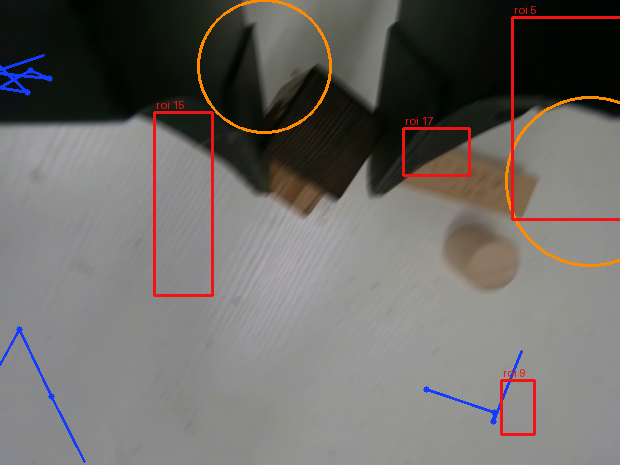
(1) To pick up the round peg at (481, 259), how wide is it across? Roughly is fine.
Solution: 28 mm
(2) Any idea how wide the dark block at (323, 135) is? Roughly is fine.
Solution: 30 mm
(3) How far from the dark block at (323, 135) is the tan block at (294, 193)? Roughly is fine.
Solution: 65 mm
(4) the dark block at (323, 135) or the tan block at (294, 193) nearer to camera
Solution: The dark block
